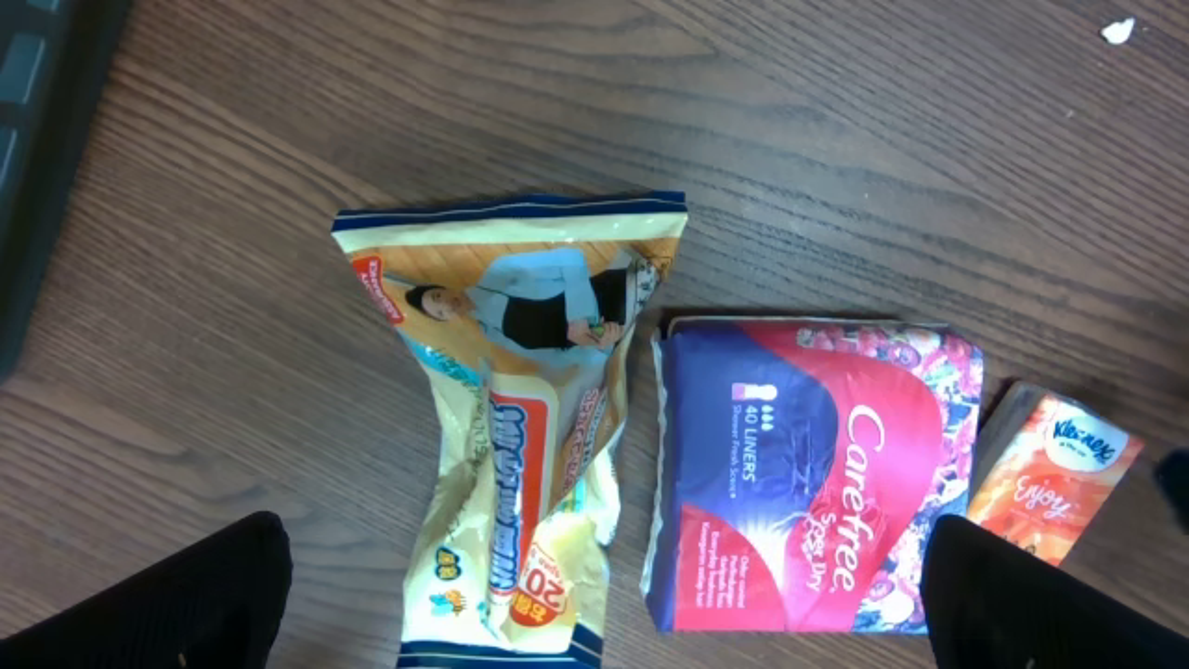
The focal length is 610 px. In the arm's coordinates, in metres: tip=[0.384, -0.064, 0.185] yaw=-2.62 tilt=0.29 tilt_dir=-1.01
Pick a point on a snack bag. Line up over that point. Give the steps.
Snack bag: pixel (521, 428)
Going straight down, the gripper lands at: (597, 378)
Gap right in the image ≈ -0.026 m
Gap up in the image ≈ -0.017 m
Image right, in the arm's axes = (cos(yaw), sin(yaw)) = (cos(-2.62), sin(-2.62)) = (-0.867, -0.498)
Image up, in the arm's axes = (-sin(yaw), cos(yaw)) = (0.498, -0.867)
Move = gap right × image right + gap up × image up = -0.026 × (-0.867, -0.498) + (-0.017) × (0.498, -0.867) = (0.014, 0.028) m
New position = tip + move = (0.384, -0.064) + (0.014, 0.028) = (0.398, -0.036) m
Distance to move = √(0.014² + 0.028²) = 0.031 m
Lined up to begin with (within 0.02 m)? 0.031 ≥ 0.02, so no
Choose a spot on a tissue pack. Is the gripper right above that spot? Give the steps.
Tissue pack: pixel (1056, 472)
Going straight down, the gripper lands at: (597, 378)
Gap right in the image ≈ 0.200 m
Gap up in the image ≈ -0.050 m
Image right, in the arm's axes = (cos(yaw), sin(yaw)) = (cos(-2.62), sin(-2.62)) = (-0.867, -0.498)
Image up, in the arm's axes = (-sin(yaw), cos(yaw)) = (0.498, -0.867)
Move = gap right × image right + gap up × image up = 0.200 × (-0.867, -0.498) + (-0.050) × (0.498, -0.867) = (-0.198, -0.056) m
New position = tip + move = (0.384, -0.064) + (-0.198, -0.056) = (0.186, -0.120) m
Distance to move = √((-0.198)² + (-0.056)²) = 0.206 m
Lined up (within 0.02 m)? 0.206 ≥ 0.02, so no
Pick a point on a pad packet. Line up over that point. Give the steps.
Pad packet: pixel (816, 472)
Going straight down, the gripper lands at: (597, 378)
Gap right in the image ≈ 0.085 m
Gap up in the image ≈ -0.039 m
Image right, in the arm's axes = (cos(yaw), sin(yaw)) = (cos(-2.62), sin(-2.62)) = (-0.867, -0.498)
Image up, in the arm's axes = (-sin(yaw), cos(yaw)) = (0.498, -0.867)
Move = gap right × image right + gap up × image up = 0.085 × (-0.867, -0.498) + (-0.039) × (0.498, -0.867) = (-0.093, -0.009) m
New position = tip + move = (0.384, -0.064) + (-0.093, -0.009) = (0.291, -0.073) m
Distance to move = √((-0.093)² + (-0.009)²) = 0.093 m
Lined up to begin with (within 0.02 m)? 0.093 ≥ 0.02, so no
